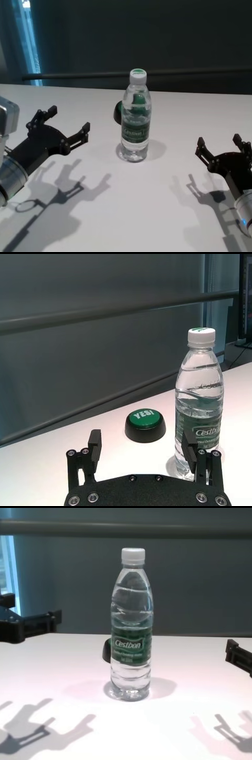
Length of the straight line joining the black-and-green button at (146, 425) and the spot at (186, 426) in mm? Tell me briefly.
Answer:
Roughly 134 millimetres.
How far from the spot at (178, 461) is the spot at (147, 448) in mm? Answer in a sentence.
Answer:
My estimate is 81 millimetres.
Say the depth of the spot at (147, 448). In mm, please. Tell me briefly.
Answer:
Roughly 386 millimetres.
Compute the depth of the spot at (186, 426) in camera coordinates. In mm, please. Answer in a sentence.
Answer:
The spot at (186, 426) sits about 272 millimetres away.
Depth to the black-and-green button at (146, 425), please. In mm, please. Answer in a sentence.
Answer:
It's roughly 396 millimetres from the lens.
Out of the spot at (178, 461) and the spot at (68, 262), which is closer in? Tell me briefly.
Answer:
Looks like the spot at (178, 461).
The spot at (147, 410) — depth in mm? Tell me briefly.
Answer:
Roughly 435 millimetres from the viewpoint.
